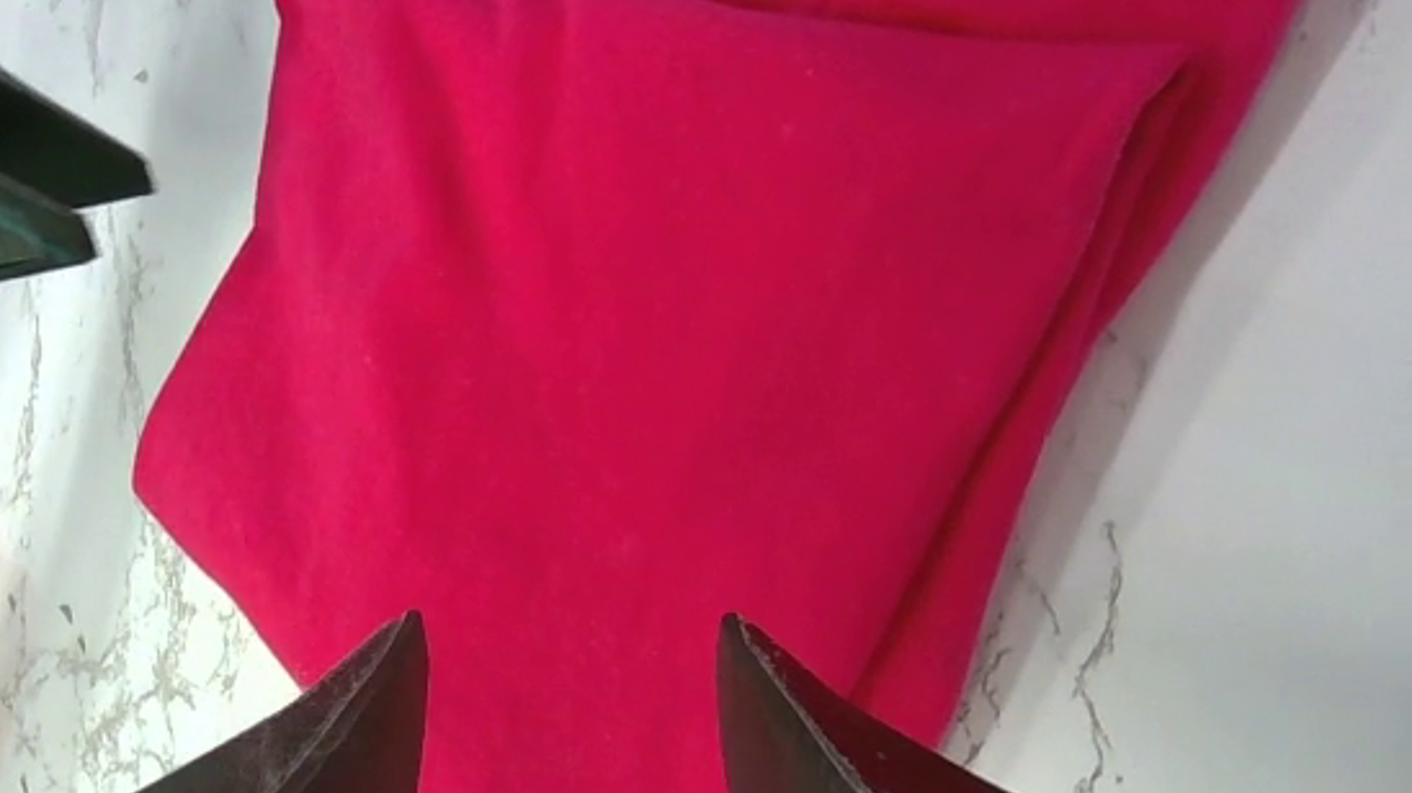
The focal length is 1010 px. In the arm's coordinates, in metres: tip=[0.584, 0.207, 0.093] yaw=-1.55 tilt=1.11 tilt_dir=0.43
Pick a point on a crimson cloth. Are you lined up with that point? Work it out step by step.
Crimson cloth: pixel (704, 233)
Spot straight below the gripper: (800, 635)
Error right in the picture ≈ -0.004 m
Error up in the picture ≈ 0.078 m
Picture right, in the arm's axes = (cos(yaw), sin(yaw)) = (cos(-1.55), sin(-1.55)) = (0.021, -1.000)
Picture up, in the arm's axes = (-sin(yaw), cos(yaw)) = (1.000, 0.021)
Move = error right * picture right + error up * picture up = -0.004 * (0.021, -1.000) + 0.078 * (1.000, 0.021) = (0.078, 0.006) m
Goal = tip + move = (0.584, 0.207) + (0.078, 0.006) = (0.662, 0.213) m
Distance to move = sqrt(0.078^2 + 0.006^2) = 0.078 m
Lined up (within 0.02 m)? 0.078 >= 0.02, so no
